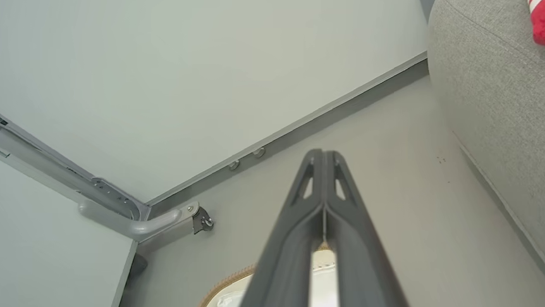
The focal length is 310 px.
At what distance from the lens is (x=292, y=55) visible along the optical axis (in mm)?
683

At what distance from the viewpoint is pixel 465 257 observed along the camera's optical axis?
454 mm

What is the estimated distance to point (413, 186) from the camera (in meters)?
0.578

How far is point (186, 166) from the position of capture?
2.979 feet

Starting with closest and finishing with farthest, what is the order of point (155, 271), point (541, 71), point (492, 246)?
point (541, 71), point (492, 246), point (155, 271)

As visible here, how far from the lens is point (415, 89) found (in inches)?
28.51

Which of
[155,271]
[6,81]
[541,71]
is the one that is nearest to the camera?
[541,71]

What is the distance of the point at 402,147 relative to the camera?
647 millimetres

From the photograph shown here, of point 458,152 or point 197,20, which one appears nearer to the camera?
point 458,152

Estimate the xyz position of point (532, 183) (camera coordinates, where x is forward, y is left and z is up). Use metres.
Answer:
(0.240, -0.221, -0.027)

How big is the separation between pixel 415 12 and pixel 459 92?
38.1 cm

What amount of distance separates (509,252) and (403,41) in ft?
1.535

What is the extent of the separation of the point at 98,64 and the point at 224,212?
0.464m

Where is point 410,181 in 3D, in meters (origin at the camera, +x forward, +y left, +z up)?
(0.588, -0.269, -0.057)

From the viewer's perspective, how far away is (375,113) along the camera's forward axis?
75.5 cm

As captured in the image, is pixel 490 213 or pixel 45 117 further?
pixel 45 117

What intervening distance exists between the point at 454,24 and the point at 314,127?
1.858 feet

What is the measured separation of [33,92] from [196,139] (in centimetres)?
36.4

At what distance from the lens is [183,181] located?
947 mm

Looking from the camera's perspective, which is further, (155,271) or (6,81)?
(155,271)

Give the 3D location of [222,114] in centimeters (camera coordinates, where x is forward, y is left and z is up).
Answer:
(78.8, 12.3, 9.8)

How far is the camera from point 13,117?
781mm

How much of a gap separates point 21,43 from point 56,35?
76 millimetres
